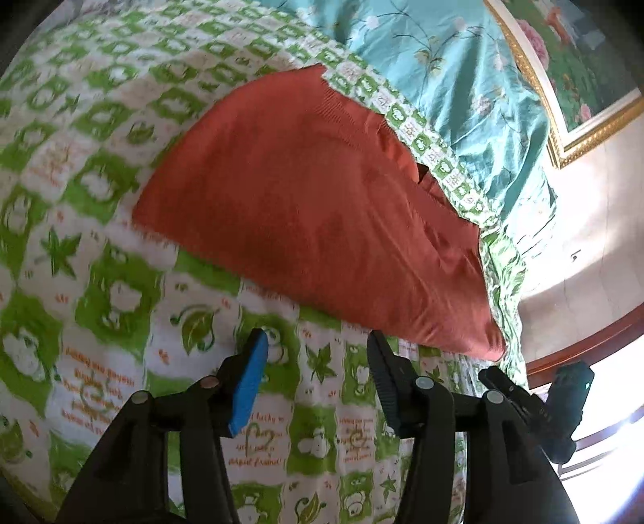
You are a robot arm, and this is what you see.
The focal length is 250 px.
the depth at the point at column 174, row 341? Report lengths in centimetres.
Around 9.6 centimetres.
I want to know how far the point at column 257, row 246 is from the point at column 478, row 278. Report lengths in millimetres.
approx 394 millimetres
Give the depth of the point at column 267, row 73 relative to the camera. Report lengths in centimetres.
Roughly 22.2 centimetres from the viewpoint.
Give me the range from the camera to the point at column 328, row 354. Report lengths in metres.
Depth: 0.151 metres.
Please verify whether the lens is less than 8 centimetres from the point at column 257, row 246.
No.
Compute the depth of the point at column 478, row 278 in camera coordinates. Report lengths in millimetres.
370 millimetres.
